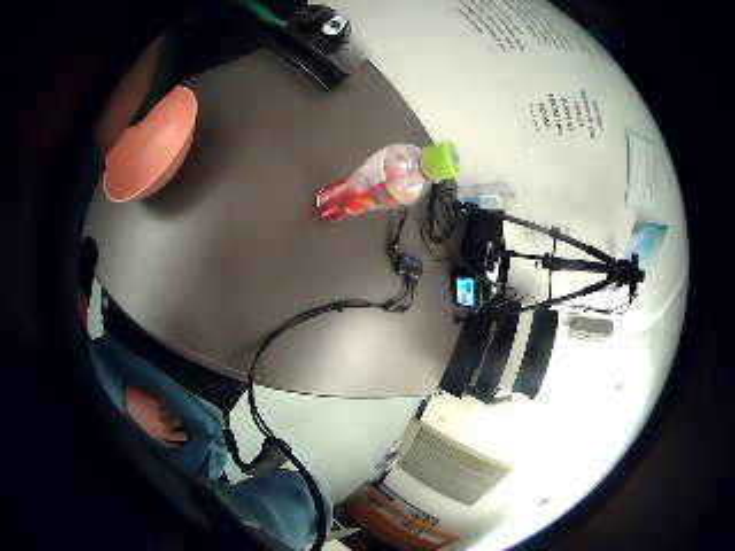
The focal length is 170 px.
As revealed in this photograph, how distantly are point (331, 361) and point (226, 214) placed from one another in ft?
0.953

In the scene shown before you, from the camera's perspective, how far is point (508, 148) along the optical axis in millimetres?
337

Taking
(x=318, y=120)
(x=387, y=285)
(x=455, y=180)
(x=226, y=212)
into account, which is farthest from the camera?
(x=455, y=180)

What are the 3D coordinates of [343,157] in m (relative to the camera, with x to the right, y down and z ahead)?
(-0.054, -0.196, 0.279)

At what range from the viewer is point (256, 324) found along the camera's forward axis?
20.3cm

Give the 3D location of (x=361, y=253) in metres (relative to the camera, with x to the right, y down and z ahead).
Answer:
(-0.021, -0.022, 0.325)

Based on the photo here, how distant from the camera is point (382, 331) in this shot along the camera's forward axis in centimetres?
37.0

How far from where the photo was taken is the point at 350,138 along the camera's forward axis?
283 millimetres

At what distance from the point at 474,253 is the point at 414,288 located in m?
0.289

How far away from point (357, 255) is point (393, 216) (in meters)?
0.128

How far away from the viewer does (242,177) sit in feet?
0.583

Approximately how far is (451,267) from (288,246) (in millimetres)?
500

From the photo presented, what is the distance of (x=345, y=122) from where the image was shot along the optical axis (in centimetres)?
27.1

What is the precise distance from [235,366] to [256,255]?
0.158 meters

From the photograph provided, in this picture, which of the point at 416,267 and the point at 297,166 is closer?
the point at 297,166

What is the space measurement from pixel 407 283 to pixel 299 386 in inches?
12.21

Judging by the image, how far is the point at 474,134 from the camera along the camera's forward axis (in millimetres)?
368

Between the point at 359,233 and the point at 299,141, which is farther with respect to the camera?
the point at 359,233

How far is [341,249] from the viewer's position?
29.5 centimetres

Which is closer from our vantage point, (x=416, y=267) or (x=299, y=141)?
(x=299, y=141)

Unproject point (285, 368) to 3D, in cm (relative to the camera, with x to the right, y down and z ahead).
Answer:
(-13.9, 16.5, 23.2)

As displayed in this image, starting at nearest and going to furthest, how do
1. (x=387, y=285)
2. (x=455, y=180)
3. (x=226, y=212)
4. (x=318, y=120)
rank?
(x=226, y=212)
(x=318, y=120)
(x=387, y=285)
(x=455, y=180)

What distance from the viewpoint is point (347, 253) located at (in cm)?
30.4
